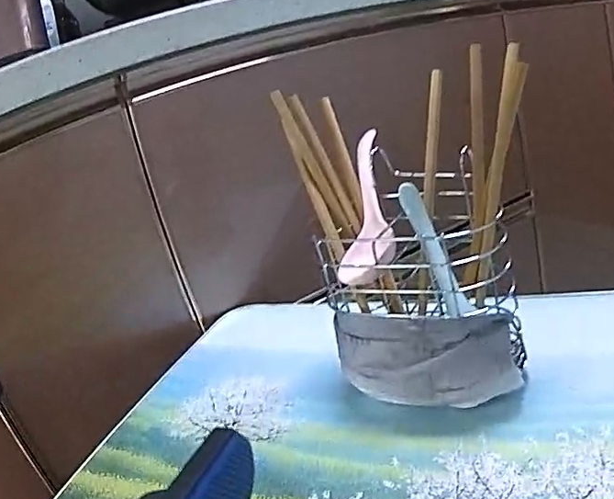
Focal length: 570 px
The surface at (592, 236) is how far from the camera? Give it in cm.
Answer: 96.4 cm or so.
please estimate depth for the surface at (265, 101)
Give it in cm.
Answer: About 63.6 cm.
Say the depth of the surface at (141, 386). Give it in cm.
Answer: Depth: 62.9 cm.
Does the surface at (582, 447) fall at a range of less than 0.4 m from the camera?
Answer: yes
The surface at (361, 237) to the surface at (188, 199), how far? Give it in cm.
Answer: I get 27.8 cm.
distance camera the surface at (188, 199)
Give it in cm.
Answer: It's about 62.0 cm away.
